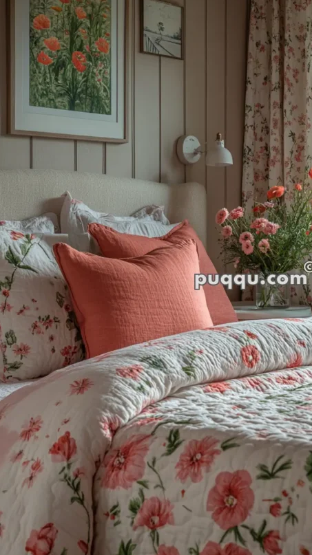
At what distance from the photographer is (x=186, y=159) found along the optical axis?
131 inches

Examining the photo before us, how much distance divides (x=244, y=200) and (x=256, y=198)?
6 centimetres

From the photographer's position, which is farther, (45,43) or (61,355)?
(45,43)

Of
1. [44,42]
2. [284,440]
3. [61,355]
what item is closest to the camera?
[284,440]

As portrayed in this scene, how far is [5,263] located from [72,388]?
80cm

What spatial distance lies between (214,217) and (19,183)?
3.68ft

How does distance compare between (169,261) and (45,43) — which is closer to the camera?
(169,261)

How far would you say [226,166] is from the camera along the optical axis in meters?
3.26

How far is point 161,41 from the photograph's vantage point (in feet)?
10.6

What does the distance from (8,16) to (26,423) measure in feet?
6.02

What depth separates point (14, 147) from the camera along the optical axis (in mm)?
2790

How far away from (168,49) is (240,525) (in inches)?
101

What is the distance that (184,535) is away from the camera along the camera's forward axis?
1.15m

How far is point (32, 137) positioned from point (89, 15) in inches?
22.0

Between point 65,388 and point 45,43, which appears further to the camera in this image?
point 45,43

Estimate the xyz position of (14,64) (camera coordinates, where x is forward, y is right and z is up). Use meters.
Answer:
(2.74, -0.52, 0.78)

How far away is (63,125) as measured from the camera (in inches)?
114

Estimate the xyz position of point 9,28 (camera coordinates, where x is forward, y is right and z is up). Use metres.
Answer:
(2.73, -0.53, 0.91)

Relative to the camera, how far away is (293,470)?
1084 millimetres

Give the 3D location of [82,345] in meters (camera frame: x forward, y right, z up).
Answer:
(2.11, -0.20, -0.19)

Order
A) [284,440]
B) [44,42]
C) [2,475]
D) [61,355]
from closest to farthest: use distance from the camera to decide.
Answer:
1. [284,440]
2. [2,475]
3. [61,355]
4. [44,42]

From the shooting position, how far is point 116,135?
3.08 metres

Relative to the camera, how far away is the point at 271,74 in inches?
137
